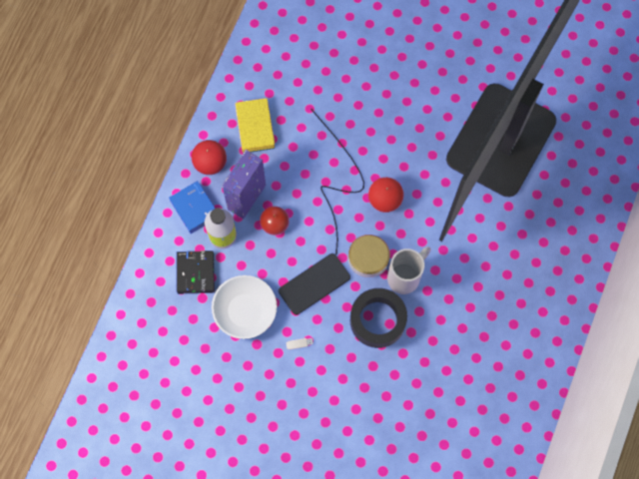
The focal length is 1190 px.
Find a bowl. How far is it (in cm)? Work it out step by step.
Pixel: (244, 306)
Endpoints: (221, 329), (266, 284)
Span in pixels = √((266 − 221)² + (329 − 284)²) = 64 px
Actual span ≈ 12.7 cm
Distance from the camera = focal length × actual span ÷ span in pixels = 1190 × 12.7 ÷ 64 = 236.1 cm
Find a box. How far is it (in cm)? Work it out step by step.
Pixel: (195, 271)
Endpoints: (195, 250), (195, 292)
Span in pixels = 292 − 250 = 42 px
Actual span ≈ 8.7 cm
Distance from the camera = focal length × actual span ÷ span in pixels = 1190 × 8.7 ÷ 42 = 246.5 cm
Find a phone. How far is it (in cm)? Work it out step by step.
Pixel: (314, 283)
Endpoints: (285, 303), (342, 265)
Span in pixels = √((342 − 285)² + (303 − 265)²) = 69 px
Actual span ≈ 14.2 cm
Distance from the camera = focal length × actual span ÷ span in pixels = 1190 × 14.2 ÷ 69 = 244.9 cm
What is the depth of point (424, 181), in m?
2.52
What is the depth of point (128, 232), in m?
3.19
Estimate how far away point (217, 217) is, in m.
2.34
